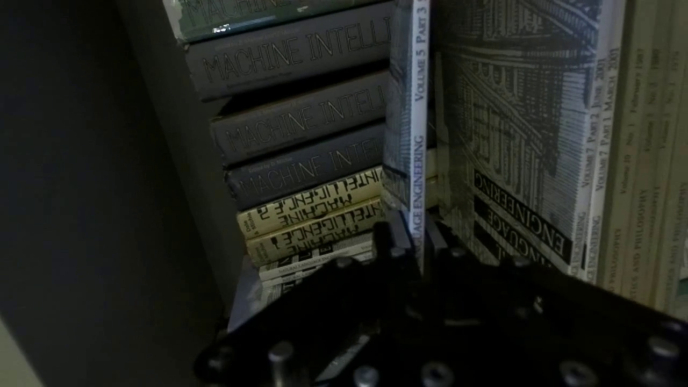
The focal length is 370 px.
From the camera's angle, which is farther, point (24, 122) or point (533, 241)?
point (24, 122)

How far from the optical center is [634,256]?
183mm

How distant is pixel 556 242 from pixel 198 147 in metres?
0.41

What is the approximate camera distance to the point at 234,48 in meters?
0.28

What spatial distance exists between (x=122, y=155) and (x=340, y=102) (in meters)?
0.22

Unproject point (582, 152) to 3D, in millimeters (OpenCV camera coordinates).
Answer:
(103, -17, 155)

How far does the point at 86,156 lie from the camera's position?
0.30 metres

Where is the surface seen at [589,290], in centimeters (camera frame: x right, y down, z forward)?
(7.2, 2.8, 10.5)

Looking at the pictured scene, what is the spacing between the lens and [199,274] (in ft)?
1.60

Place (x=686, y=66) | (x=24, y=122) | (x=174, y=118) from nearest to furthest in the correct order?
(x=686, y=66) → (x=24, y=122) → (x=174, y=118)

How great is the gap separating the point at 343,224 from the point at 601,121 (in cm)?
23.3

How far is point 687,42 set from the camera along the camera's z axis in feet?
0.50

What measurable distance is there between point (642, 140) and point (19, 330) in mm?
335

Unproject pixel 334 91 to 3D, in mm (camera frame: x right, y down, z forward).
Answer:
(-4, -84, 304)

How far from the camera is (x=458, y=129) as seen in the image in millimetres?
273

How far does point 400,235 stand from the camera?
146 millimetres

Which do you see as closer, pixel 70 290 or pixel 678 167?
pixel 678 167

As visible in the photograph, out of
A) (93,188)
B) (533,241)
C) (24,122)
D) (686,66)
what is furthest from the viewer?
(93,188)

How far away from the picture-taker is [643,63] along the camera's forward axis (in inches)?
5.92

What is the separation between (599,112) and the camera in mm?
149

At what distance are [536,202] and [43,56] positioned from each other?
0.35 metres

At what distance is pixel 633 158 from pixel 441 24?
6.10 inches
